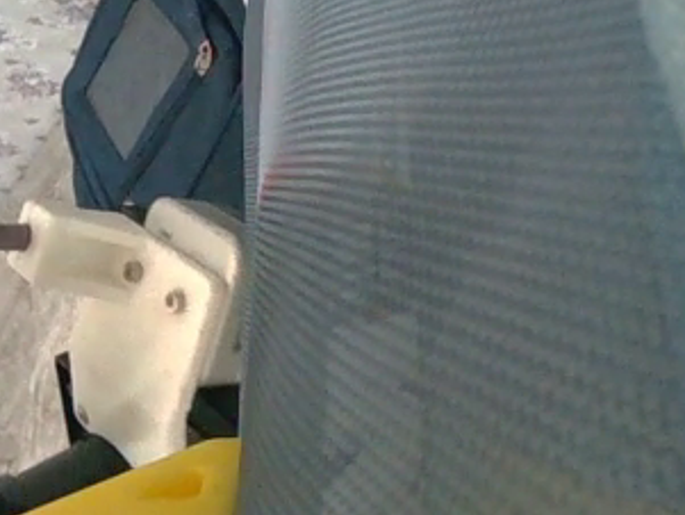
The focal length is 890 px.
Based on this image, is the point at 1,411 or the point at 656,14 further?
the point at 1,411

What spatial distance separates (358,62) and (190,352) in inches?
5.44

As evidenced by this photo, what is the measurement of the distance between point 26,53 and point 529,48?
722mm

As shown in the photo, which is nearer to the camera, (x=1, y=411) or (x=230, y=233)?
(x=230, y=233)

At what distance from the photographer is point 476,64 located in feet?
0.300

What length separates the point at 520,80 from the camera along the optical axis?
84 millimetres

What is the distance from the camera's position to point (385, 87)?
104 mm

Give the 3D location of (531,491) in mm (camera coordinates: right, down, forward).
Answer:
(13, 16, 66)

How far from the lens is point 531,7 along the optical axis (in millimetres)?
86

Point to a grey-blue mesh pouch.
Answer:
(570, 165)

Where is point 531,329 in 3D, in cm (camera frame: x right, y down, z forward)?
(1.5, 0.6, 7.3)

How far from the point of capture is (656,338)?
0.211ft

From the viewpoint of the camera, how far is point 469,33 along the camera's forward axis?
0.094 m

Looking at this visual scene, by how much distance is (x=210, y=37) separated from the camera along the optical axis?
452 mm

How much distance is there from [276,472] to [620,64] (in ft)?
0.155

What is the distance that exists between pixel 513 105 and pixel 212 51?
1.258ft

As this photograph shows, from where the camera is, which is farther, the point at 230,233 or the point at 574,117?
the point at 230,233

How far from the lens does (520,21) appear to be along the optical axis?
0.087 meters
